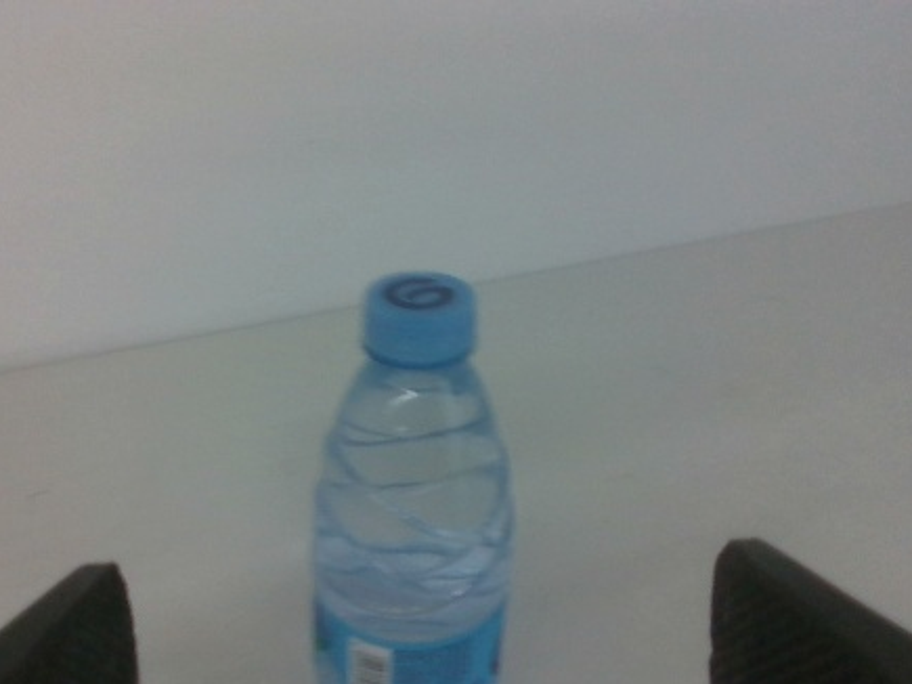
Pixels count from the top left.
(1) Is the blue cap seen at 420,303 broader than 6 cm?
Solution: no
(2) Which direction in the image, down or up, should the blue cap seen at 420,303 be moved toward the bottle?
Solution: down
